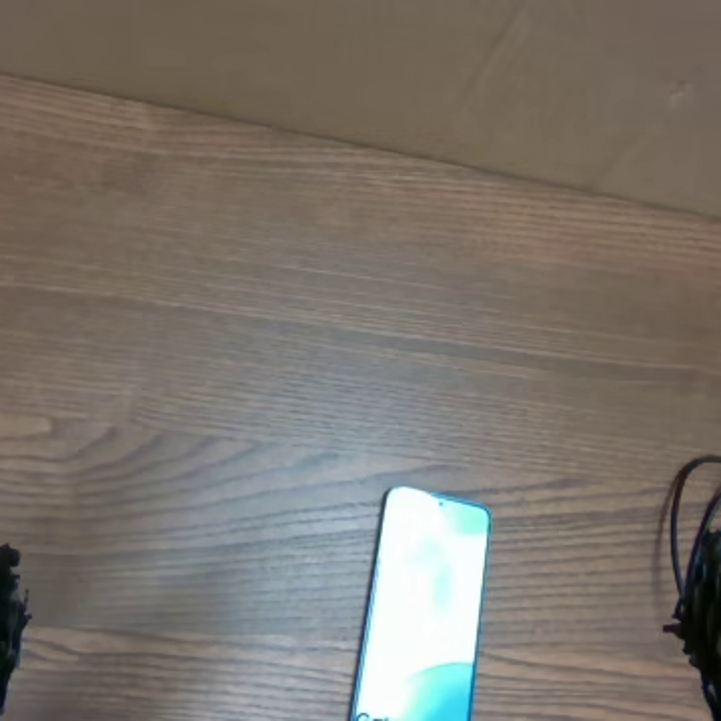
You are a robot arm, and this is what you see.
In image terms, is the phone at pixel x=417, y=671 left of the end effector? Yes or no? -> no
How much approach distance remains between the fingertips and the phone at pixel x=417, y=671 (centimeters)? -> 20.9 cm or so.
